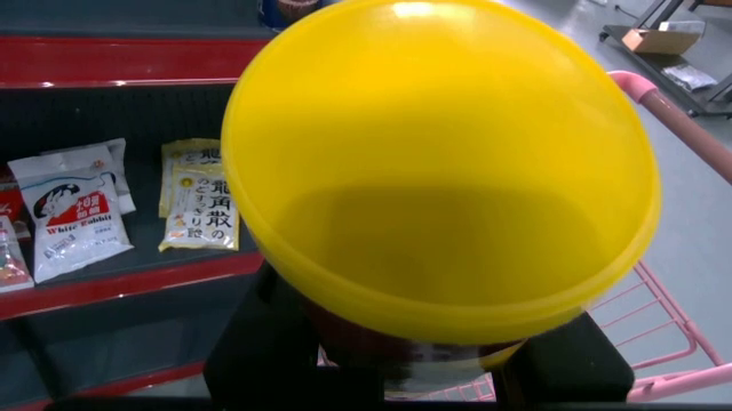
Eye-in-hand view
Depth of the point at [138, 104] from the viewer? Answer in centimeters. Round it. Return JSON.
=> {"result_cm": 70}
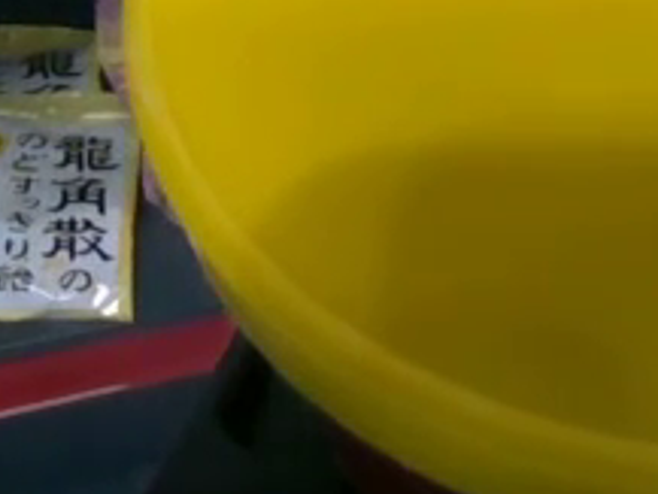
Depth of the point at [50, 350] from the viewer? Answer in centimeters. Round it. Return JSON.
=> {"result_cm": 69}
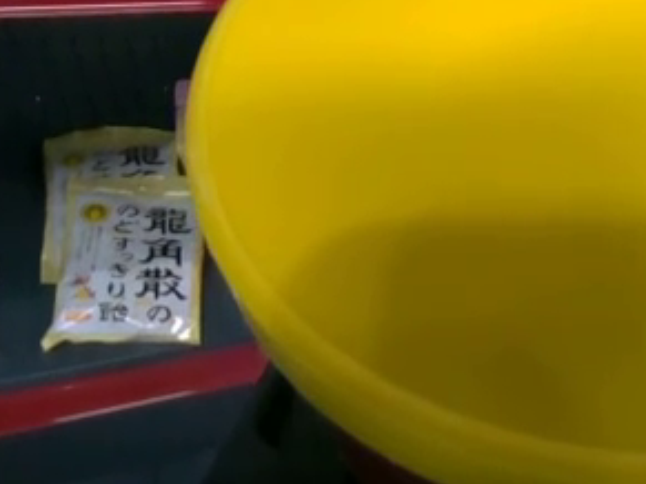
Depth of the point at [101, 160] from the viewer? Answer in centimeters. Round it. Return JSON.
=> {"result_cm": 80}
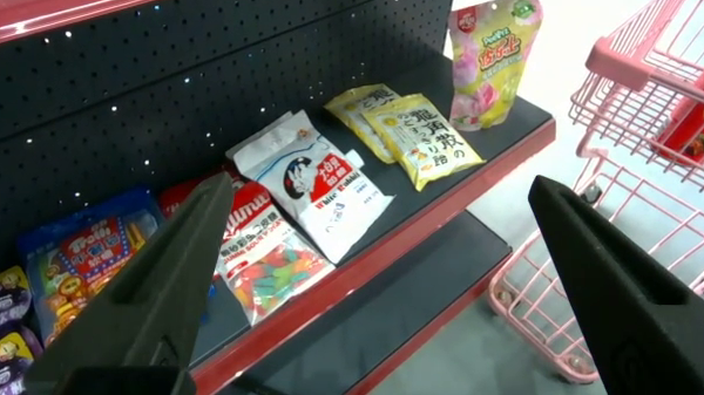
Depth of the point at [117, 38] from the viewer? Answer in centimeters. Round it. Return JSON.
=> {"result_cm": 45}
